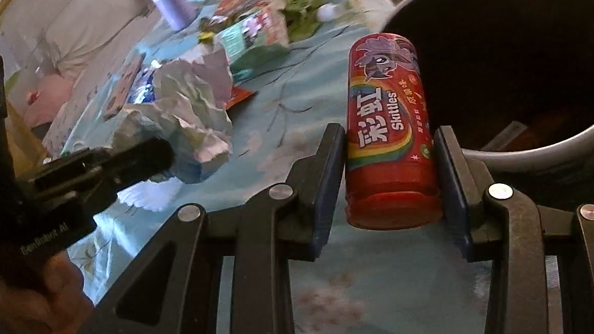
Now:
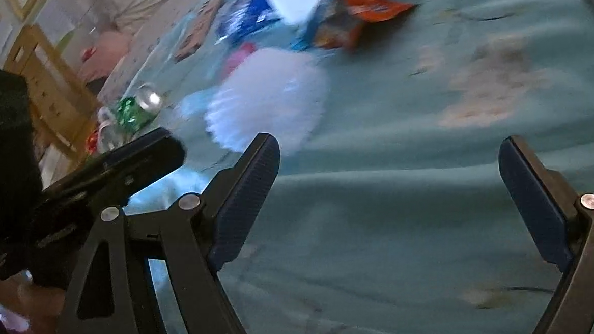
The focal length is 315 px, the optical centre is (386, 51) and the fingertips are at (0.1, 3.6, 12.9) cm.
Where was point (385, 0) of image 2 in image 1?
[236, 87]
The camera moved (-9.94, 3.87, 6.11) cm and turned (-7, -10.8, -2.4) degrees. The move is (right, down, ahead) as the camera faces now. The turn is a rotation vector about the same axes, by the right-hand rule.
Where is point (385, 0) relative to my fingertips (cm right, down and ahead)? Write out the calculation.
Same point in image 1: (236, 87)
Lens distortion: too large to triangulate
Estimated depth ~ 26.7 cm
Right of the camera = (x - centre x) * depth / focal length = (385 - 386) * 26.7 / 315 = -0.1 cm
Down from the camera = (y - centre y) * depth / focal length = (0 - 51) * 26.7 / 315 = -4.3 cm
From the fingertips = (right, down, depth) - fingertips = (-0.1, -4.3, 26.7) - (0.1, 3.6, 12.9) = (-0.2, -7.9, 13.8) cm
Between the fingers? no
